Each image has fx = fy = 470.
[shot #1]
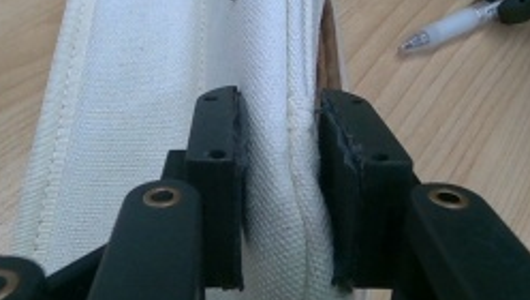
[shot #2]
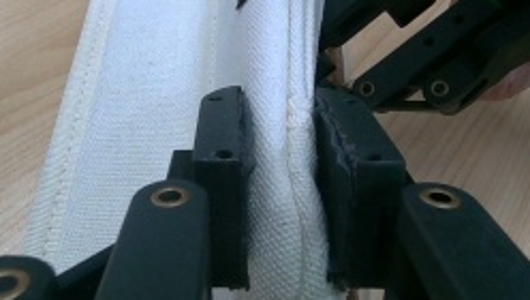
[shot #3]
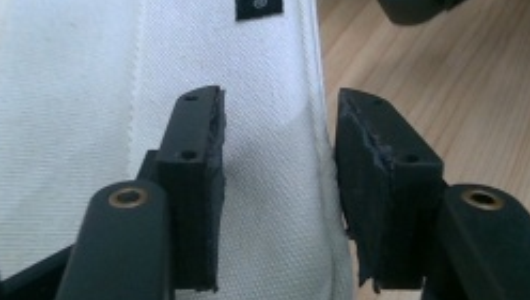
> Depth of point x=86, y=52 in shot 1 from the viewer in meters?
Roughly 0.182 m
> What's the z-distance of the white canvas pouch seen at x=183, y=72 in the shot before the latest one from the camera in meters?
Roughly 0.191 m
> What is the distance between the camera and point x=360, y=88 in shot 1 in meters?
Roughly 0.217 m
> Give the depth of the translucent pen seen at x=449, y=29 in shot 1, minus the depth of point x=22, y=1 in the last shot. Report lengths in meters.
0.079 m
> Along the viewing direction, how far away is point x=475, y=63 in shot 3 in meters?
Roughly 0.217 m
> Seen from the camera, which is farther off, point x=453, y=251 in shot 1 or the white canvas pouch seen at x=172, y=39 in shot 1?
The white canvas pouch seen at x=172, y=39 in shot 1
